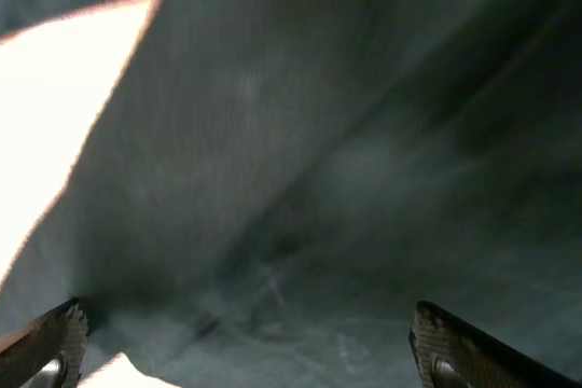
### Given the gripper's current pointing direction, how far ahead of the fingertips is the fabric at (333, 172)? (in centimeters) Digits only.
3.6

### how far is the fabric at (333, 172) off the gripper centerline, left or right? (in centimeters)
right: 2.8

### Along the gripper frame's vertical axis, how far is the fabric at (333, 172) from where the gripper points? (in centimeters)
up: 2.8

